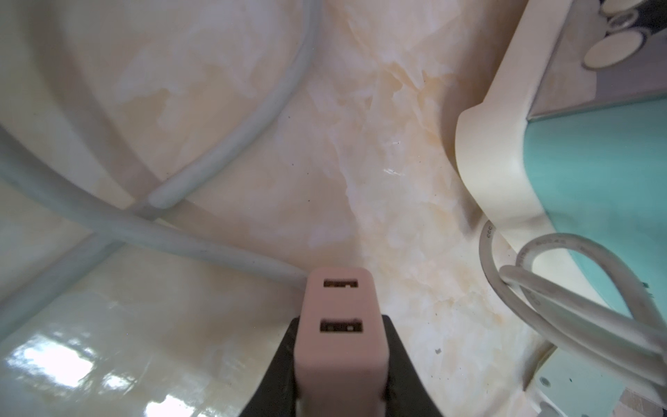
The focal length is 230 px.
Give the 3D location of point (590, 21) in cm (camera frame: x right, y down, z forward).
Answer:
(11.3, -7.4, 10.3)

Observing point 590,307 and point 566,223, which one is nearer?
point 590,307

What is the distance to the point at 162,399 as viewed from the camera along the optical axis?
3.18 inches

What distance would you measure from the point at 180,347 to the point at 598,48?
195mm

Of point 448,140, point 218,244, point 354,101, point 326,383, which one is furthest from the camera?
point 448,140

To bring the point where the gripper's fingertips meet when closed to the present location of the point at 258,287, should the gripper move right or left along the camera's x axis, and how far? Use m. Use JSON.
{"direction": "left", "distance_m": 0.031}

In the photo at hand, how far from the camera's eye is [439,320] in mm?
147

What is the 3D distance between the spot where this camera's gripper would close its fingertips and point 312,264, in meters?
0.027

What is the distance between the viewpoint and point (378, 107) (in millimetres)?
114

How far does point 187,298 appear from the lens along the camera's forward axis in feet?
0.270

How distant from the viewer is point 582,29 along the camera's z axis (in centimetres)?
10.4

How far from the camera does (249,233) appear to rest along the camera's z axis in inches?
3.58

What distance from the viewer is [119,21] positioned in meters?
0.069

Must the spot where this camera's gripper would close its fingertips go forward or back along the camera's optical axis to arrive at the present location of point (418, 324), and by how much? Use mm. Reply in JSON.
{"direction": "forward", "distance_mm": 43}

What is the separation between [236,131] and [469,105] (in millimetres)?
137

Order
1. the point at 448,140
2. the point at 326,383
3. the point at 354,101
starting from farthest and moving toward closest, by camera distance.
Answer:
the point at 448,140, the point at 354,101, the point at 326,383

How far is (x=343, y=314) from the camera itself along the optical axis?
73 millimetres

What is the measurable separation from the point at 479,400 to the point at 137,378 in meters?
0.217

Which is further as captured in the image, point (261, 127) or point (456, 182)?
point (456, 182)

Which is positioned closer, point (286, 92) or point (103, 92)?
point (103, 92)

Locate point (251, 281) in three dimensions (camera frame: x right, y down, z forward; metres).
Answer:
(-0.034, 0.030, 0.093)

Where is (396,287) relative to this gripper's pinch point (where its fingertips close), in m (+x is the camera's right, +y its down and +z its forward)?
(0.033, -0.006, 0.033)

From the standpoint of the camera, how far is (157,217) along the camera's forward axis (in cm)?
7.5

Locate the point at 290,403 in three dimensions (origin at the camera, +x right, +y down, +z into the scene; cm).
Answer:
(-1.2, 5.0, 6.1)

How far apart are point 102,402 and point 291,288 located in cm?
6.5

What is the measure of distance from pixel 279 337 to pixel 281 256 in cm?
3.3

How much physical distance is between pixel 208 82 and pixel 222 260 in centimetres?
5.9
